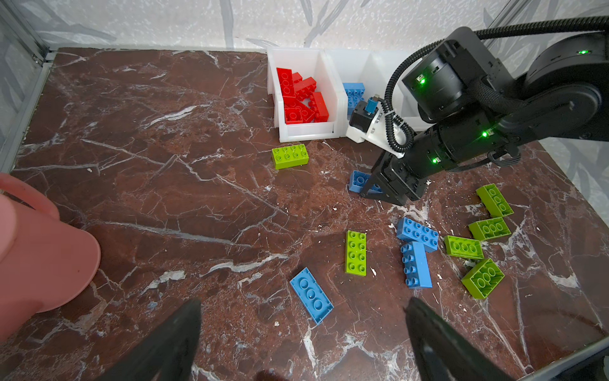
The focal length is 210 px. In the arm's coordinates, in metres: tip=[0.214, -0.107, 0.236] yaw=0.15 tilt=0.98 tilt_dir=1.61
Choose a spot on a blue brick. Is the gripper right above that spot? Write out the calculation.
Blue brick: at (316, 302)
Where the gripper would land: (274, 315)
Offset right in the image ≈ 0.057 m
Offset up in the image ≈ 0.015 m
Image right, in the arm's axes = (cos(yaw), sin(yaw)) = (cos(0.15), sin(0.15)) = (0.989, 0.149)
Image up, in the arm's axes = (-sin(yaw), cos(yaw)) = (-0.149, 0.989)
Move = offset right × image right + offset up × image up = 0.057 × (0.989, 0.149) + 0.015 × (-0.149, 0.989) = (0.054, 0.023) m
New position = tip + move = (0.214, -0.107) + (0.054, 0.023) = (0.268, -0.084) m
Distance to move = √(0.054² + 0.023²) = 0.059 m
Lined up (within 0.02 m)? 0.059 ≥ 0.02, so no
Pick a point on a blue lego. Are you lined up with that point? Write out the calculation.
Blue lego: at (413, 250)
Where the gripper would land: (274, 315)
Offset right in the image ≈ 0.214 m
Offset up in the image ≈ 0.082 m
Image right, in the arm's axes = (cos(yaw), sin(yaw)) = (cos(0.15), sin(0.15)) = (0.989, 0.149)
Image up, in the arm's axes = (-sin(yaw), cos(yaw)) = (-0.149, 0.989)
Move = offset right × image right + offset up × image up = 0.214 × (0.989, 0.149) + 0.082 × (-0.149, 0.989) = (0.199, 0.113) m
New position = tip + move = (0.214, -0.107) + (0.199, 0.113) = (0.413, 0.006) m
Distance to move = √(0.199² + 0.113²) = 0.229 m
Lined up (within 0.02 m)? 0.229 ≥ 0.02, so no
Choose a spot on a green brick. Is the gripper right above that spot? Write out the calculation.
Green brick: at (483, 278)
Where the gripper would land: (274, 315)
Offset right in the image ≈ 0.336 m
Offset up in the image ≈ 0.045 m
Image right, in the arm's axes = (cos(yaw), sin(yaw)) = (cos(0.15), sin(0.15)) = (0.989, 0.149)
Image up, in the arm's axes = (-sin(yaw), cos(yaw)) = (-0.149, 0.989)
Move = offset right × image right + offset up × image up = 0.336 × (0.989, 0.149) + 0.045 × (-0.149, 0.989) = (0.326, 0.095) m
New position = tip + move = (0.214, -0.107) + (0.326, 0.095) = (0.540, -0.012) m
Distance to move = √(0.326² + 0.095²) = 0.340 m
Lined up (within 0.02 m)? 0.340 ≥ 0.02, so no
